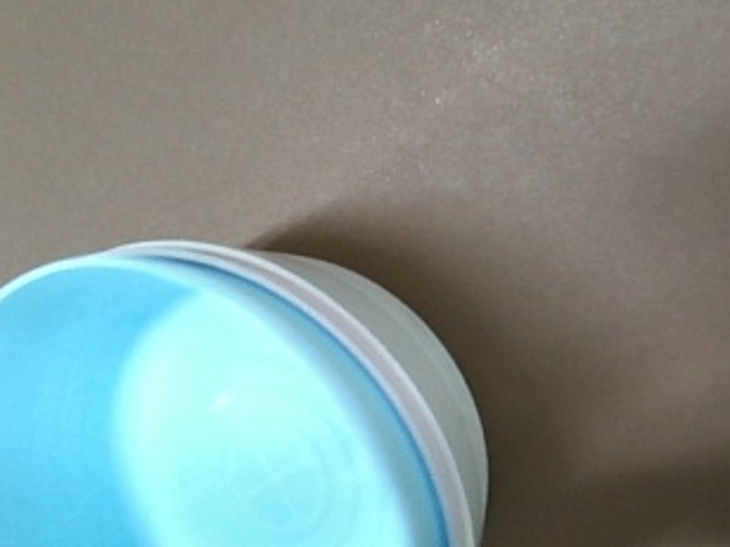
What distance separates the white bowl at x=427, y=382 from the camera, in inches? 7.5 inches
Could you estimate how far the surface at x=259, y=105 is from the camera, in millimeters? 226 millimeters
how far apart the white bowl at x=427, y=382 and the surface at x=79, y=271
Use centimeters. 7.2 centimeters
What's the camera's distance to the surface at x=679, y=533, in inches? 7.9 inches
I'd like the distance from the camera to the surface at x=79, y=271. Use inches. 7.3 inches
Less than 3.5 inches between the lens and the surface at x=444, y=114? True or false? False
